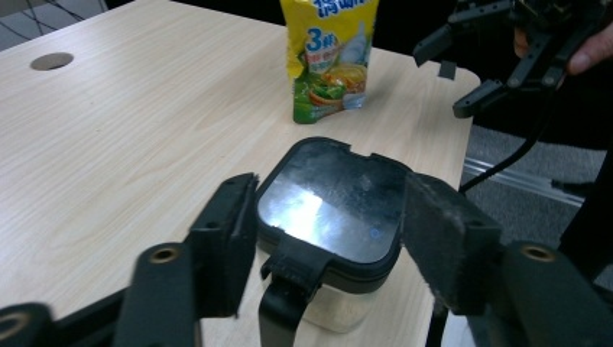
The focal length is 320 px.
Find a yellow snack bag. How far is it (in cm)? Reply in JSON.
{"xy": [330, 25], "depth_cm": 27.4}
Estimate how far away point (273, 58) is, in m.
0.436
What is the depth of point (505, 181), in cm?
109.4
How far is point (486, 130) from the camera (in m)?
1.264
